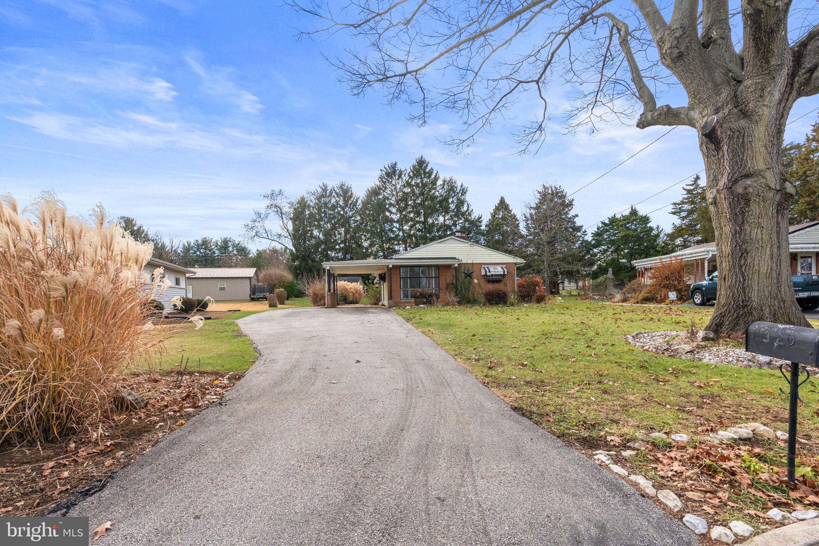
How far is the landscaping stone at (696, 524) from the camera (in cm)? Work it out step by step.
Endpoints: (684, 515), (707, 532)
Actual size ~ 15.7 cm
Apparent size = sqrt((707 - 684)**2 + (532 - 515)**2) = 29 px
Focal length ~ 380 px
Depth = focal length * actual size / apparent size = 380 * 15.7 / 29 = 205.7 cm
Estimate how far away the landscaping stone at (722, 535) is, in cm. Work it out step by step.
Endpoints: (709, 530), (735, 538)
Actual size ~ 14.4 cm
Apparent size = sqrt((735 - 709)**2 + (538 - 530)**2) = 27 px
Depth = focal length * actual size / apparent size = 380 * 14.4 / 27 = 202.7 cm
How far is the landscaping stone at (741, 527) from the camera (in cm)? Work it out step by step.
Endpoints: (729, 522), (751, 535)
Actual size ~ 13.6 cm
Apparent size = sqrt((751 - 729)**2 + (535 - 522)**2) = 26 px
Depth = focal length * actual size / apparent size = 380 * 13.6 / 26 = 198.8 cm
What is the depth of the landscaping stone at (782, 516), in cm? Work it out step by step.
Endpoints: (768, 510), (792, 521)
Actual size ~ 14.7 cm
Apparent size = sqrt((792 - 768)**2 + (521 - 510)**2) = 26 px
Depth = focal length * actual size / apparent size = 380 * 14.7 / 26 = 214.8 cm
